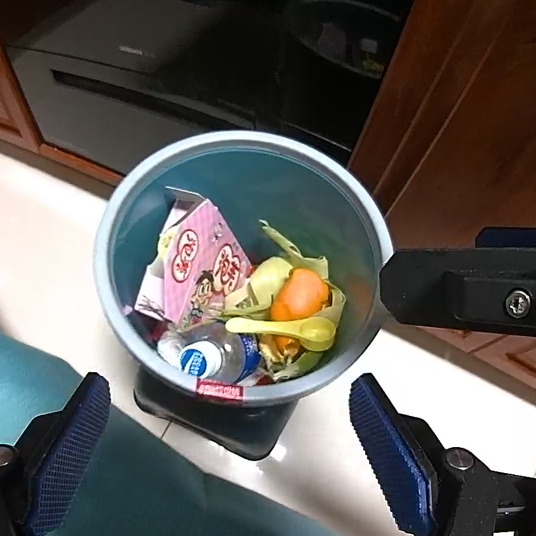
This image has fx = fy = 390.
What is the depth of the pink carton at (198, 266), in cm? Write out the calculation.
Physical span ≈ 11.3 cm
Endpoints: (181, 328), (215, 207)
Span in pixels = sqrt((215 - 181)^2 + (328 - 207)^2) = 126 px
Depth = focal length * physical span / span in pixels = 390 * 11.3 / 126 = 35.0 cm
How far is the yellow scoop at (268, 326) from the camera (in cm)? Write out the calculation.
Physical span ≈ 9.2 cm
Endpoints: (227, 321), (334, 336)
Span in pixels = sqrt((334 - 227)^2 + (336 - 321)^2) = 108 px
Depth = focal length * physical span / span in pixels = 390 * 9.2 / 108 = 33.2 cm
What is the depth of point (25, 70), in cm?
53.4
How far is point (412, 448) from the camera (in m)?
0.08
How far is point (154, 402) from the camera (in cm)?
52.1
